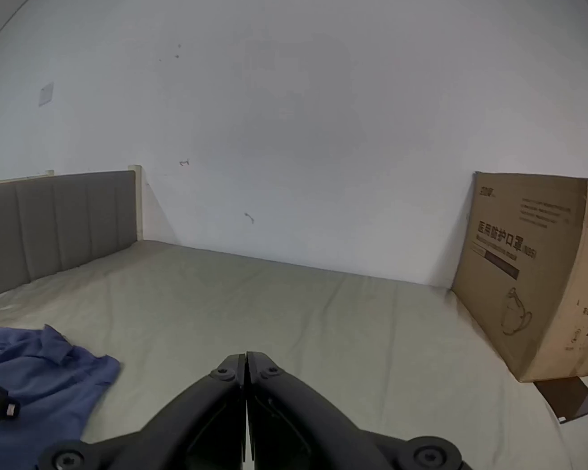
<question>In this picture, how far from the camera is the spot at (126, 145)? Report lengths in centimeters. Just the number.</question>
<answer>107.1</answer>
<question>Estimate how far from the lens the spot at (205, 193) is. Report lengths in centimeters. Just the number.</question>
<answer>106.9</answer>
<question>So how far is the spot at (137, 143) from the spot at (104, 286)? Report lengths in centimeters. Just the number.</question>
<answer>78.9</answer>
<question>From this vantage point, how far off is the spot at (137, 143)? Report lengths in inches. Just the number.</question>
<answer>41.8</answer>
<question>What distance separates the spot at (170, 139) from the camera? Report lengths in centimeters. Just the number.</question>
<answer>103.5</answer>
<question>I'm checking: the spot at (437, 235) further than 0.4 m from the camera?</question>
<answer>yes</answer>
